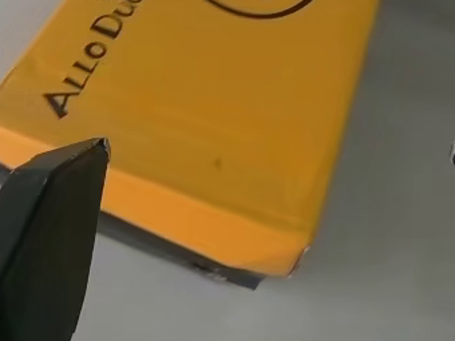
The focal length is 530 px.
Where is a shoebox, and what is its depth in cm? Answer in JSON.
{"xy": [198, 36], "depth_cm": 21.8}
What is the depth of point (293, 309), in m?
0.238
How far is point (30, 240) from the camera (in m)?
0.066
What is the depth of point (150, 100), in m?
0.199
